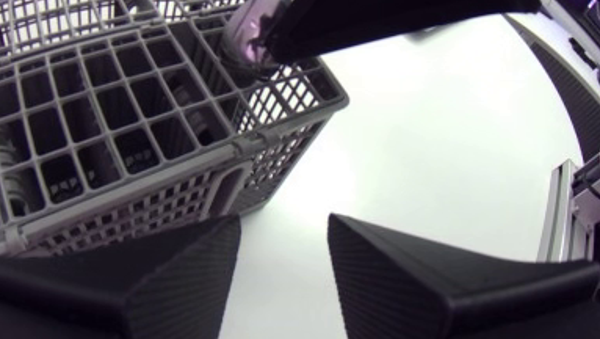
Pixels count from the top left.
Input: Estimate depth: the surface at <248, 251>. [inches] No need to be exact.
Output: 9 in
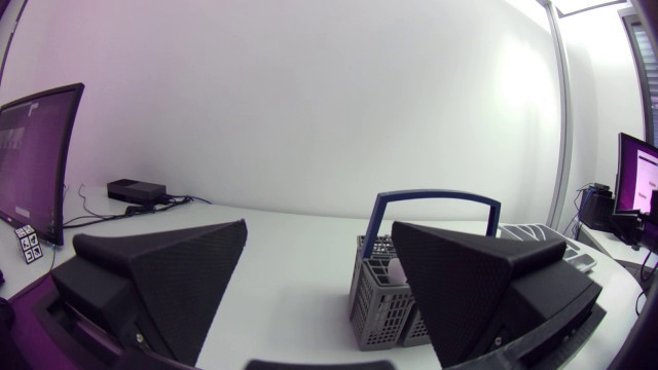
Input: Estimate depth: the surface at <177, 154>. [inches] No need to be exact.
Output: 30 in
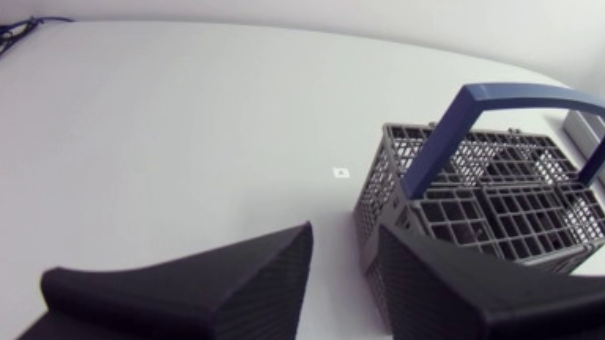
Input: Estimate depth: the surface at <79, 101>. [inches] No need to be exact.
Output: 17 in
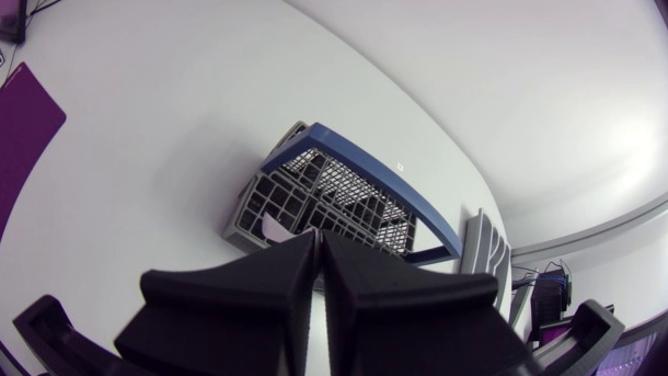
Input: Estimate depth: the surface at <373, 247>. [inches] No need to be exact.
Output: 11 in
